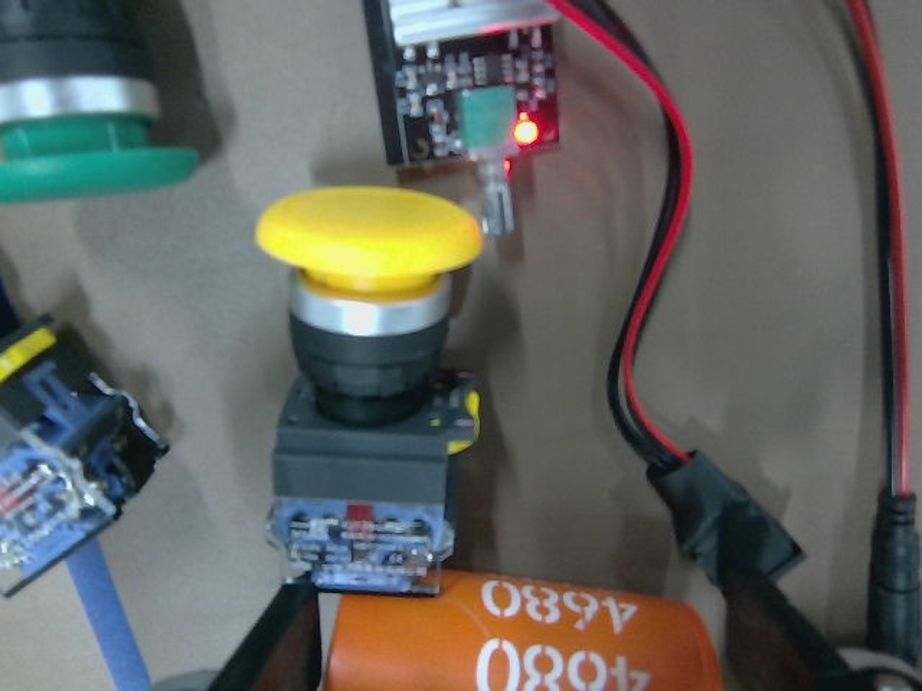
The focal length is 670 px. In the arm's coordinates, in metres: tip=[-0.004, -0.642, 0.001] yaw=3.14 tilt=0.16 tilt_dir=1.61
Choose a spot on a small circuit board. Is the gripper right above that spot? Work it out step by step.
Small circuit board: pixel (467, 81)
Where the gripper would land: (514, 566)
Offset right in the picture ≈ -0.009 m
Offset up in the picture ≈ 0.114 m
Picture right, in the arm's axes = (cos(yaw), sin(yaw)) = (cos(3.14), sin(3.14)) = (-1.000, 0.002)
Picture up, in the arm's axes = (-sin(yaw), cos(yaw)) = (-0.002, -1.000)
Move = offset right × picture right + offset up × picture up = -0.009 × (-1.000, 0.002) + 0.114 × (-0.002, -1.000) = (0.009, -0.114) m
Target = tip + move = (-0.004, -0.642) + (0.009, -0.114) = (0.005, -0.756) m
Distance to move = √(0.009² + (-0.114)²) = 0.114 m
Lined up (within 0.02 m)? 0.114 ≥ 0.02, so no
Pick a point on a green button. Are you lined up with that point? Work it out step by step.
Green button: pixel (71, 137)
Where the gripper would land: (514, 566)
Offset right in the picture ≈ -0.074 m
Offset up in the picture ≈ 0.105 m
Picture right, in the arm's axes = (cos(yaw), sin(yaw)) = (cos(3.14), sin(3.14)) = (-1.000, 0.002)
Picture up, in the arm's axes = (-sin(yaw), cos(yaw)) = (-0.002, -1.000)
Move = offset right × picture right + offset up × picture up = -0.074 × (-1.000, 0.002) + 0.105 × (-0.002, -1.000) = (0.074, -0.105) m
Target = tip + move = (-0.004, -0.642) + (0.074, -0.105) = (0.070, -0.747) m
Distance to move = √(0.074² + (-0.105)²) = 0.128 m
Lined up (within 0.02 m)? 0.128 ≥ 0.02, so no
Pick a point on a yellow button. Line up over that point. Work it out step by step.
Yellow button: pixel (366, 246)
Where the gripper would land: (514, 566)
Offset right in the picture ≈ -0.025 m
Offset up in the picture ≈ 0.087 m
Picture right, in the arm's axes = (cos(yaw), sin(yaw)) = (cos(3.14), sin(3.14)) = (-1.000, 0.002)
Picture up, in the arm's axes = (-sin(yaw), cos(yaw)) = (-0.002, -1.000)
Move = offset right × picture right + offset up × picture up = -0.025 × (-1.000, 0.002) + 0.087 × (-0.002, -1.000) = (0.025, -0.087) m
Target = tip + move = (-0.004, -0.642) + (0.025, -0.087) = (0.021, -0.729) m
Distance to move = √(0.025² + (-0.087)²) = 0.091 m
Lined up before moving (within 0.02 m)? 0.091 ≥ 0.02, so no
